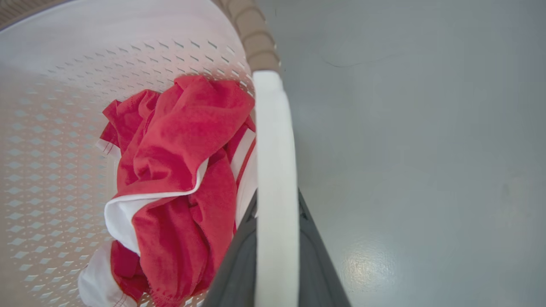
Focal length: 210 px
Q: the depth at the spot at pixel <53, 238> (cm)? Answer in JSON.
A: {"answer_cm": 22.4}
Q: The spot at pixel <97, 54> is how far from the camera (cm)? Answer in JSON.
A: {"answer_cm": 16.7}
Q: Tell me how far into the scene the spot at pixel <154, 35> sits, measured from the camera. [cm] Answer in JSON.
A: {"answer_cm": 14.6}
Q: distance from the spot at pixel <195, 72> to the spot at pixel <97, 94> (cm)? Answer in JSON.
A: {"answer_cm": 12.9}
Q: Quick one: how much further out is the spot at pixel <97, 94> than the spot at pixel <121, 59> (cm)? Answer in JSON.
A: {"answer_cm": 4.3}
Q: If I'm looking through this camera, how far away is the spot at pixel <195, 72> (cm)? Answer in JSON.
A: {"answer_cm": 17.4}
